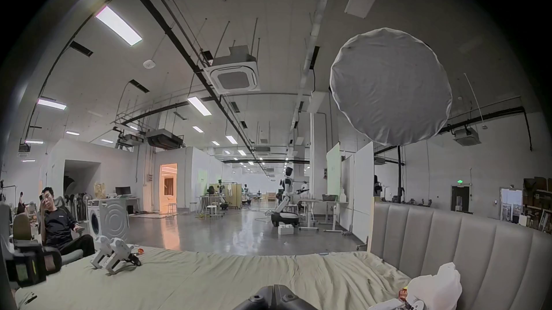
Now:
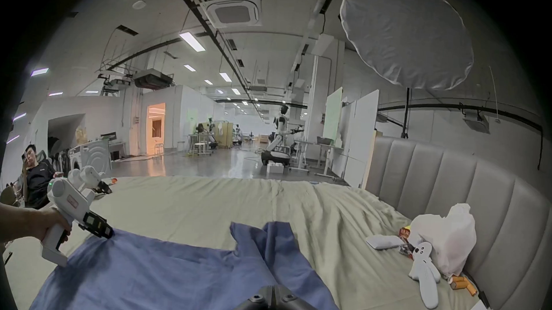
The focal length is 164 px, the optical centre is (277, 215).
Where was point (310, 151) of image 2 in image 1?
[317, 207]
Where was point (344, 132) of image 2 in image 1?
[346, 186]
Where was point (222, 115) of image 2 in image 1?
[230, 175]
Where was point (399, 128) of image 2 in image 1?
[397, 166]
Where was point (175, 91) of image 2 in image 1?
[185, 152]
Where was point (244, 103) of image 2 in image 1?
[250, 163]
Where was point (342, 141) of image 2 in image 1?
[346, 195]
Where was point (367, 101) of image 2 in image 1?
[364, 153]
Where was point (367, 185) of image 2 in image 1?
[372, 247]
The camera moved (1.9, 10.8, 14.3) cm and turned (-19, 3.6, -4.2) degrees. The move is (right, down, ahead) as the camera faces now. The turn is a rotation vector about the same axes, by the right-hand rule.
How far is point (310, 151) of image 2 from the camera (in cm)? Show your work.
Match in image 1: (317, 207)
Lens distortion: small
Without the rotation = (317, 207) rotated by (19, -3.6, 4.2) degrees = (311, 153)
Parallax in y = 153 - 151 = 2 px, too small to triangulate
Estimated depth ~ 492.2 cm
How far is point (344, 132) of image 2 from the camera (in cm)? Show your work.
Match in image 1: (346, 186)
Lens distortion: too large to triangulate
Estimated depth ~ 317.0 cm
